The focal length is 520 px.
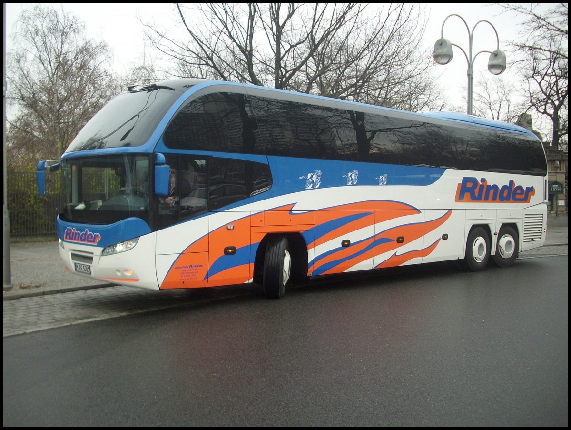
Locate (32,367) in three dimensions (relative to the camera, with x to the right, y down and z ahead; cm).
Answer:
(-252, 152, 517)

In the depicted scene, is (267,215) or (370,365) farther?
(267,215)

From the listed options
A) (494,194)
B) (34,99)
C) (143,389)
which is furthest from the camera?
(34,99)

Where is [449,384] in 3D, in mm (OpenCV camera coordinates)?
(1547, 1589, 4875)

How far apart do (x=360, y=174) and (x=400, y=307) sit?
2.98 metres

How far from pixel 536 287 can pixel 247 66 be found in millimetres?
11044

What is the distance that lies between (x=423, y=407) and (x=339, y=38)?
15.9 m

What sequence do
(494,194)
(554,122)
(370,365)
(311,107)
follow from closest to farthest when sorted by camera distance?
(370,365) < (311,107) < (494,194) < (554,122)

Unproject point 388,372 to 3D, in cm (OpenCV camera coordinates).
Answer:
(103, 157, 518)

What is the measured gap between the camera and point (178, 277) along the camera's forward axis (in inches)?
302

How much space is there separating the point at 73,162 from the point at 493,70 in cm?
1579

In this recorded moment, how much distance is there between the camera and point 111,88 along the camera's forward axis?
90.2ft

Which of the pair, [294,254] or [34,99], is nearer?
[294,254]

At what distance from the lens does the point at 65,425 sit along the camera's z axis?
3811mm

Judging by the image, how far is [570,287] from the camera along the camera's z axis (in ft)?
33.9

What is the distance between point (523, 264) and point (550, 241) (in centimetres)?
806

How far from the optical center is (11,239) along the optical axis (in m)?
15.2

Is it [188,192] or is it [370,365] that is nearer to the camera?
[370,365]

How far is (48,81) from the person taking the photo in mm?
26078

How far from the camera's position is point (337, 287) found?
10.4 m

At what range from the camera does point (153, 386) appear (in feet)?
15.3

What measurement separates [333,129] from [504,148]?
6.18m

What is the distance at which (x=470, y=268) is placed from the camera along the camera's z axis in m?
12.9
